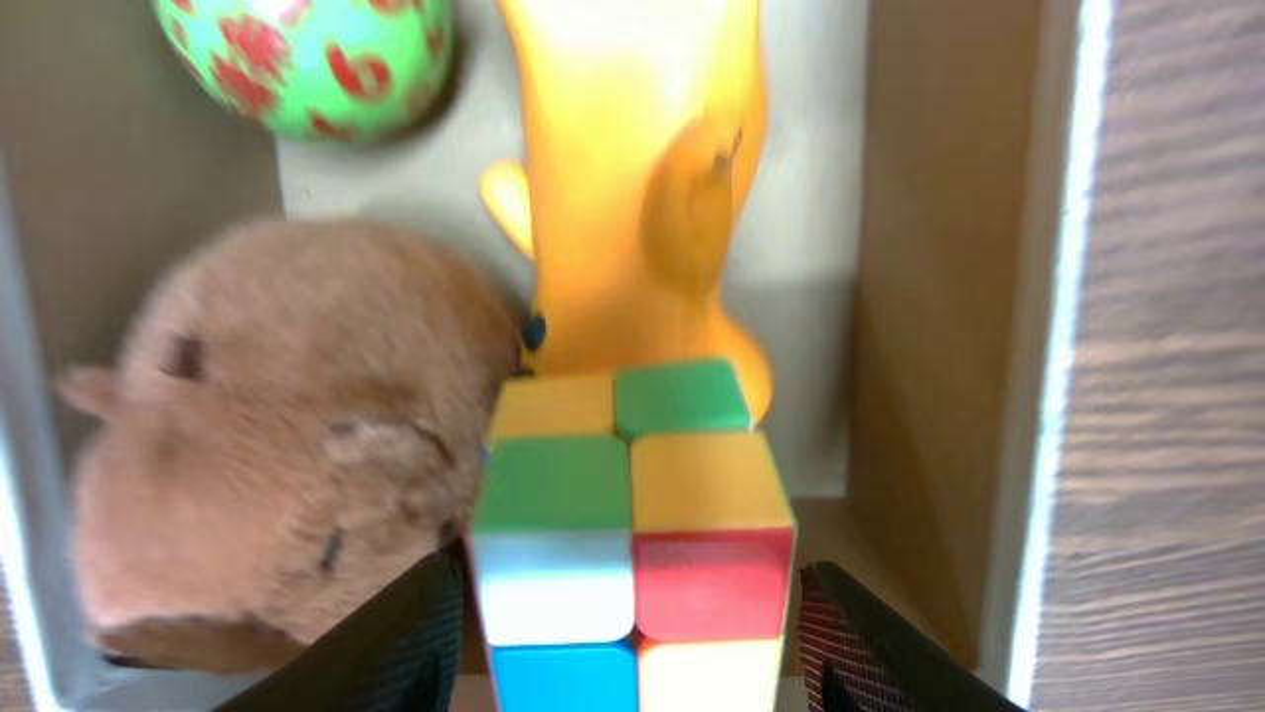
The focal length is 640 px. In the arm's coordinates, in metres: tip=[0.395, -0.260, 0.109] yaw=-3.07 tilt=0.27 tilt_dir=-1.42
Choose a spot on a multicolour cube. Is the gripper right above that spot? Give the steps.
Multicolour cube: at (635, 527)
Where the gripper would land: (628, 585)
Error right in the image ≈ 0.002 m
Error up in the image ≈ 0.009 m
Image right, in the arm's axes = (cos(yaw), sin(yaw)) = (cos(-3.07), sin(-3.07)) = (-0.997, -0.072)
Image up, in the arm's axes = (-sin(yaw), cos(yaw)) = (0.072, -0.997)
Move = error right × image right + error up × image up = 0.002 × (-0.997, -0.072) + 0.009 × (0.072, -0.997) = (-0.001, -0.009) m
Target = tip + move = (0.395, -0.260) + (-0.001, -0.009) = (0.394, -0.269) m
Length of the move = √((-0.001)² + (-0.009)²) = 0.009 m
Lined up (within 0.02 m)? 0.009 < 0.02, so yes
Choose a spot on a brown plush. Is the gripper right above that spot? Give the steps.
Brown plush: at (279, 465)
Where the gripper would land: (628, 585)
Error right in the image ≈ -0.061 m
Error up in the image ≈ 0.009 m
Image right, in the arm's axes = (cos(yaw), sin(yaw)) = (cos(-3.07), sin(-3.07)) = (-0.997, -0.072)
Image up, in the arm's axes = (-sin(yaw), cos(yaw)) = (0.072, -0.997)
Move = error right × image right + error up × image up = -0.061 × (-0.997, -0.072) + 0.009 × (0.072, -0.997) = (0.061, -0.005) m
Target = tip + move = (0.395, -0.260) + (0.061, -0.005) = (0.456, -0.265) m
Length of the move = √(0.061² + (-0.005)²) = 0.061 m
Lined up (within 0.02 m)? 0.061 ≥ 0.02, so no
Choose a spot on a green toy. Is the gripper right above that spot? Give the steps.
Green toy: at (327, 68)
Where the gripper would land: (628, 585)
Error right in the image ≈ -0.069 m
Error up in the image ≈ 0.086 m
Image right, in the arm's axes = (cos(yaw), sin(yaw)) = (cos(-3.07), sin(-3.07)) = (-0.997, -0.072)
Image up, in the arm's axes = (-sin(yaw), cos(yaw)) = (0.072, -0.997)
Move = error right × image right + error up × image up = -0.069 × (-0.997, -0.072) + 0.086 × (0.072, -0.997) = (0.075, -0.081) m
Target = tip + move = (0.395, -0.260) + (0.075, -0.081) = (0.470, -0.341) m
Length of the move = √(0.075² + (-0.081)²) = 0.110 m
Lined up (within 0.02 m)? 0.110 ≥ 0.02, so no
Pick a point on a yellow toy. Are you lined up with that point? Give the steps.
Yellow toy: at (617, 208)
Where the gripper would land: (628, 585)
Error right in the image ≈ -0.005 m
Error up in the image ≈ 0.057 m
Image right, in the arm's axes = (cos(yaw), sin(yaw)) = (cos(-3.07), sin(-3.07)) = (-0.997, -0.072)
Image up, in the arm's axes = (-sin(yaw), cos(yaw)) = (0.072, -0.997)
Move = error right × image right + error up × image up = -0.005 × (-0.997, -0.072) + 0.057 × (0.072, -0.997) = (0.009, -0.056) m
Target = tip + move = (0.395, -0.260) + (0.009, -0.056) = (0.404, -0.316) m
Length of the move = √(0.009² + (-0.056)²) = 0.057 m
Lined up (within 0.02 m)? 0.057 ≥ 0.02, so no
